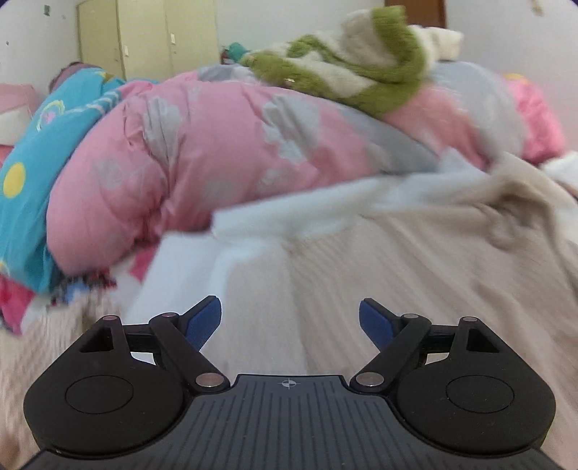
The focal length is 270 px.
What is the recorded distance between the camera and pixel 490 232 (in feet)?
0.895

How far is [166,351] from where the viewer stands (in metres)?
0.071

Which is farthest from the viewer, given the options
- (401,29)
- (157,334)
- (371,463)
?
(401,29)

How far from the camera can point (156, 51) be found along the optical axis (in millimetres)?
1305

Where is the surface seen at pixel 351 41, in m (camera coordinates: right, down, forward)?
(0.090, -0.285, 0.308)

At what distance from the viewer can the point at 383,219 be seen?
12.15 inches

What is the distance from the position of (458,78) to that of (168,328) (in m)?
0.541

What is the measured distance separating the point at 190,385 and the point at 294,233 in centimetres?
23.8

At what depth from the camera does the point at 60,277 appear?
28.9 cm

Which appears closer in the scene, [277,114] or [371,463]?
[371,463]

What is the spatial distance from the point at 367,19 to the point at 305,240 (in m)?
0.313

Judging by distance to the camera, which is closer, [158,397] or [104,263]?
[158,397]

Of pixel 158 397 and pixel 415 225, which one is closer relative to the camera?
pixel 158 397

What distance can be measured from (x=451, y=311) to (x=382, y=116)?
295 millimetres

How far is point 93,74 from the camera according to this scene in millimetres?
490

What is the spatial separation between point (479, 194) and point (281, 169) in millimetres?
275

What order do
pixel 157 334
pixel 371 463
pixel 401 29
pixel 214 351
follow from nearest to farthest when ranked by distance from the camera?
pixel 371 463
pixel 157 334
pixel 214 351
pixel 401 29

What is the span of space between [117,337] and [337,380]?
6.9cm

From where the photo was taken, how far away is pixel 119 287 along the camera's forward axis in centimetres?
28.0

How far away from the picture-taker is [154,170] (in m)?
0.316

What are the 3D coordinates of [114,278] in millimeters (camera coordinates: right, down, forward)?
(-224, 50, 293)

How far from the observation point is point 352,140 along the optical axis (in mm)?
365

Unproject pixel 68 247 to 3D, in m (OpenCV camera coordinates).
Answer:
(-0.302, 0.012, 0.278)
